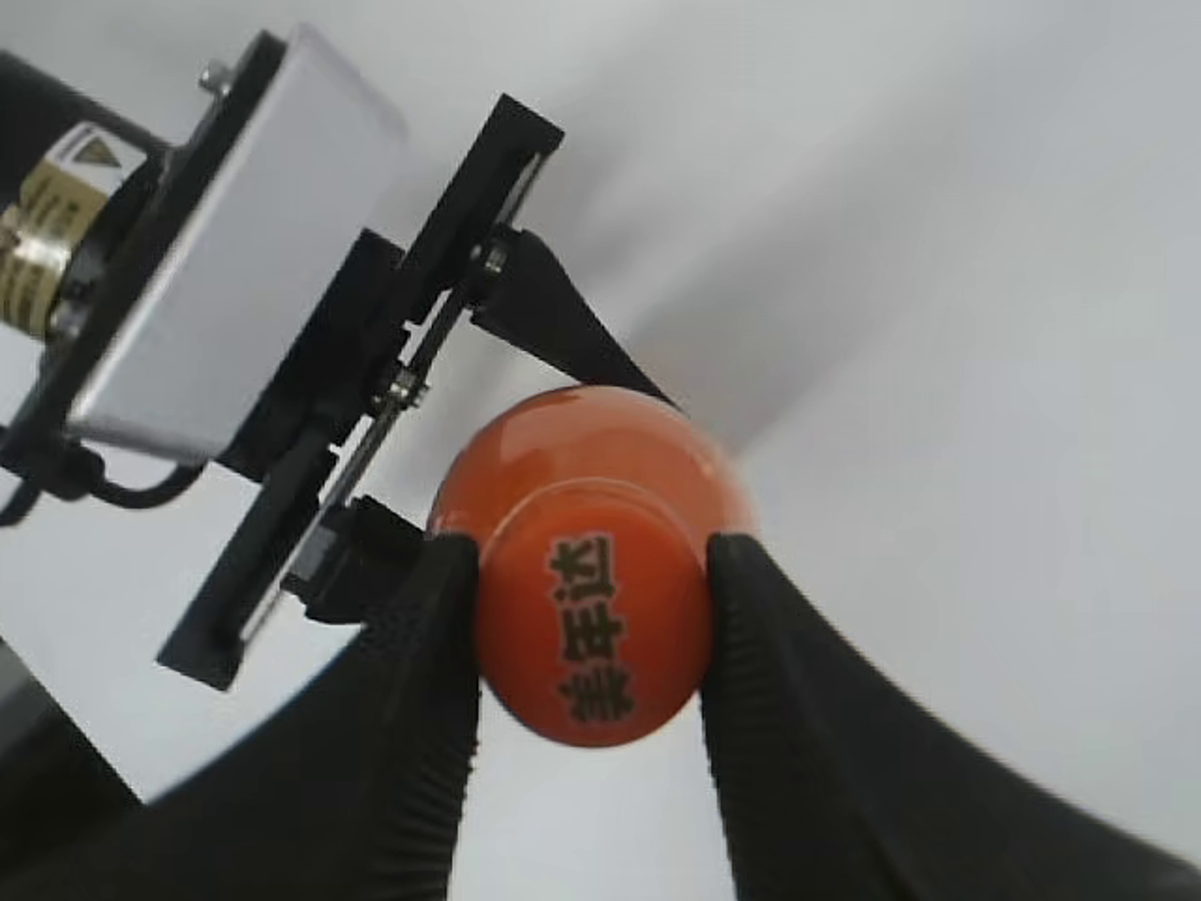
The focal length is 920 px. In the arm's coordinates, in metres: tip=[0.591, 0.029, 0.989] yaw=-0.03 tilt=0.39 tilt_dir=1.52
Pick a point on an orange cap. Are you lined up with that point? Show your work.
Orange cap: at (595, 641)
Spot straight below the gripper: (595, 609)
Offset right in the image ≈ -0.001 m
Offset up in the image ≈ 0.001 m
Image right, in the arm's axes = (cos(yaw), sin(yaw)) = (cos(-0.03), sin(-0.03)) = (1.000, -0.030)
Image up, in the arm's axes = (-sin(yaw), cos(yaw)) = (0.030, 1.000)
Move = offset right × image right + offset up × image up = -0.001 × (1.000, -0.030) + 0.001 × (0.030, 1.000) = (-0.001, 0.001) m
Target = tip + move = (0.591, 0.029) + (-0.001, 0.001) = (0.590, 0.030) m
Distance to move = √((-0.001)² + 0.001²) = 0.001 m
Lined up (within 0.02 m)? 0.001 < 0.02, so yes
